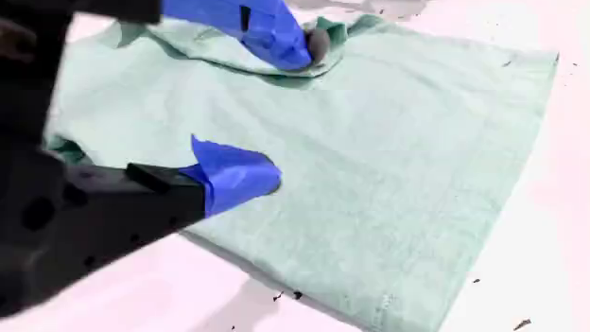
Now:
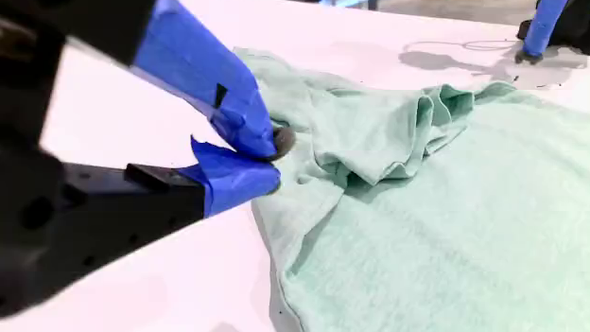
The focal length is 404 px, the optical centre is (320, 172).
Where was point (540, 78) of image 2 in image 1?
[401, 9]
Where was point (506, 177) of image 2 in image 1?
[374, 94]
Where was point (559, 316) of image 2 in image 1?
[410, 183]
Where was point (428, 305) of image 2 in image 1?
[317, 192]
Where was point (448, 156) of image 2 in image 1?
[328, 82]
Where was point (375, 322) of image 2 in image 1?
[277, 210]
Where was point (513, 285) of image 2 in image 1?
[379, 169]
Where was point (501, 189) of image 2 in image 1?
[371, 103]
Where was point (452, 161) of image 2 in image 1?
[331, 86]
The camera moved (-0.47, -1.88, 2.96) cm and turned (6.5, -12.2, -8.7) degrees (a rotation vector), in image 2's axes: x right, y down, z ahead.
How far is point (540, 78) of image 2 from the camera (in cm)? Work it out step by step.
In image 1: (401, 9)
Lens distortion: too large to triangulate
Depth by eye ~ 36.6 cm
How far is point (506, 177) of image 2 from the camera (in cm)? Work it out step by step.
In image 1: (374, 94)
Lens distortion: too large to triangulate
Depth by eye ~ 21.8 cm
